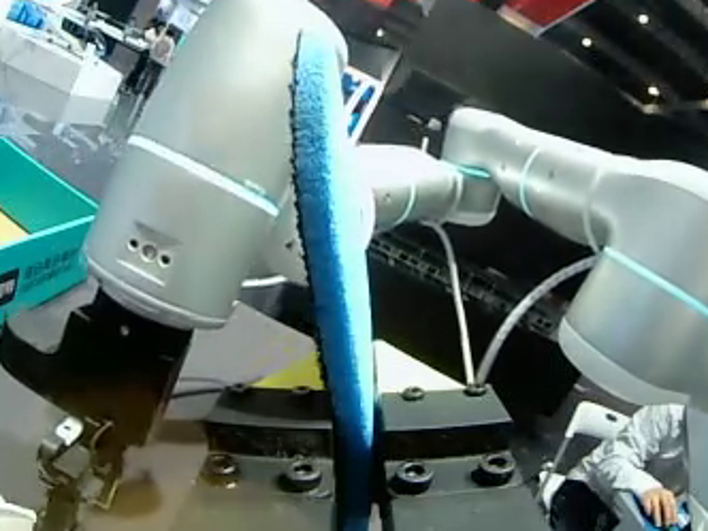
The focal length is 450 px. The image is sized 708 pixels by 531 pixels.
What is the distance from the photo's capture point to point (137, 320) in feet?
0.729

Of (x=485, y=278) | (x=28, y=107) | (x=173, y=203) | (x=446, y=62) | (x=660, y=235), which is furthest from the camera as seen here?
(x=28, y=107)

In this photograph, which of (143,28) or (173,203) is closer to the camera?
(173,203)

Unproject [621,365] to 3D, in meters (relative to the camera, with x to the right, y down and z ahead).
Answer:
(0.192, 0.082, 0.285)

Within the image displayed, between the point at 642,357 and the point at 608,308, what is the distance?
4.7 centimetres

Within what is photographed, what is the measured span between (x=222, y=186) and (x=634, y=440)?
142.0 cm

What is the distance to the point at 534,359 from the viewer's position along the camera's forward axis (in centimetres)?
252.3

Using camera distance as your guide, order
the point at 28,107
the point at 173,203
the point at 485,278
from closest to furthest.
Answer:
the point at 173,203
the point at 485,278
the point at 28,107

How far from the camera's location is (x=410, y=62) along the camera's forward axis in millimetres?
2109

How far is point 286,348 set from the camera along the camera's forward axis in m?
0.945

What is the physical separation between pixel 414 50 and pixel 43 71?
4275 mm

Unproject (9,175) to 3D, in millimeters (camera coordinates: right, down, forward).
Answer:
(-666, -133, 672)

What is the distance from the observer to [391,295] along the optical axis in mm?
2433

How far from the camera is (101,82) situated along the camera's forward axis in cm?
441.0

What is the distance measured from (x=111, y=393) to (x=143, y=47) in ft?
20.952

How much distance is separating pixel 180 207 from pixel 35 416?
1.403 feet

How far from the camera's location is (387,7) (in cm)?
586.7

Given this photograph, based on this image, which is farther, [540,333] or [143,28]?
[143,28]

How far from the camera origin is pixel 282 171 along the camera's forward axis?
225 millimetres

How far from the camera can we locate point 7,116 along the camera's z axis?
293.0 centimetres

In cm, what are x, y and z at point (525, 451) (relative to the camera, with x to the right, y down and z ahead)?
(96.2, 112.3, 235.2)

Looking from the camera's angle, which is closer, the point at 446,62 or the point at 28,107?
the point at 446,62

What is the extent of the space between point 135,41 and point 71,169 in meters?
3.166
